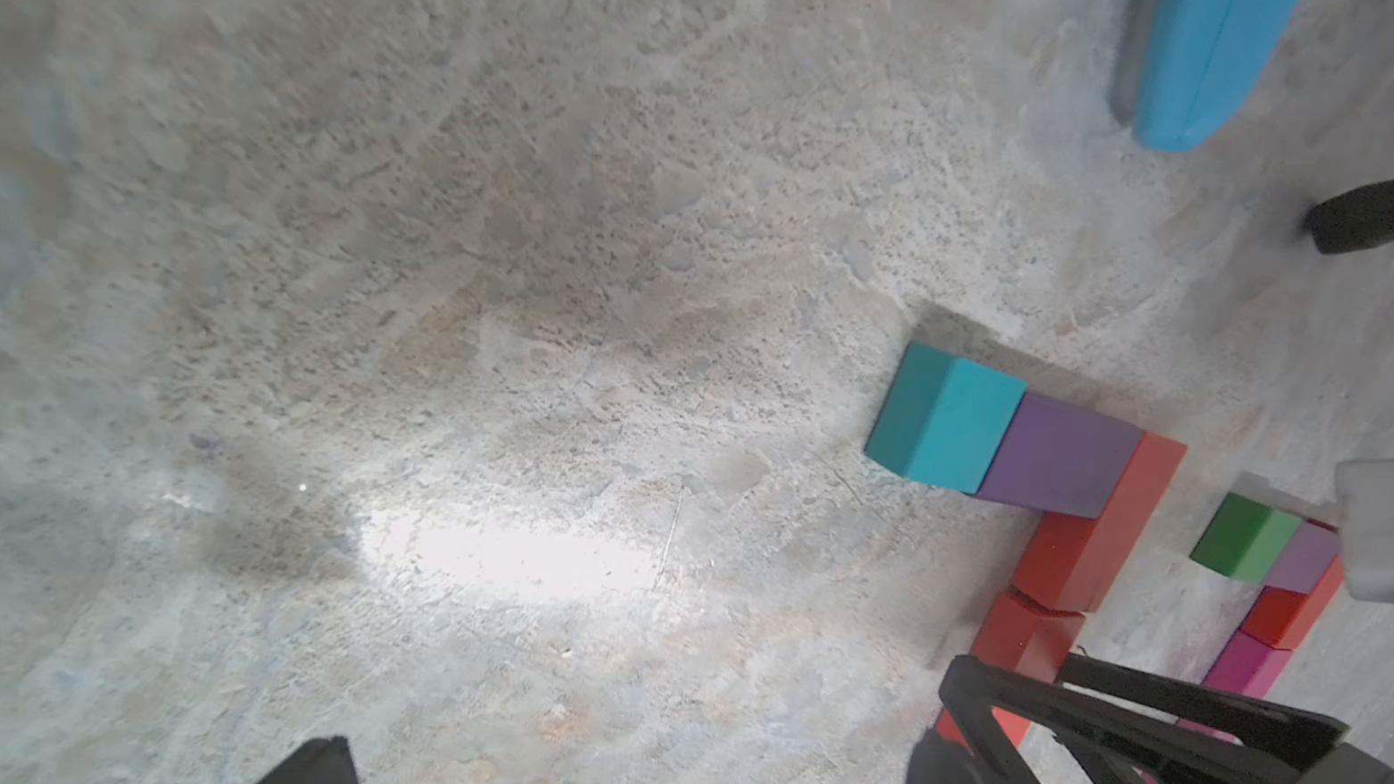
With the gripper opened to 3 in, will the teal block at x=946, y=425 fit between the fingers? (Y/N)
Y
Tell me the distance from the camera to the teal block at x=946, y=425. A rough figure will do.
Roughly 6 in from the viewpoint.
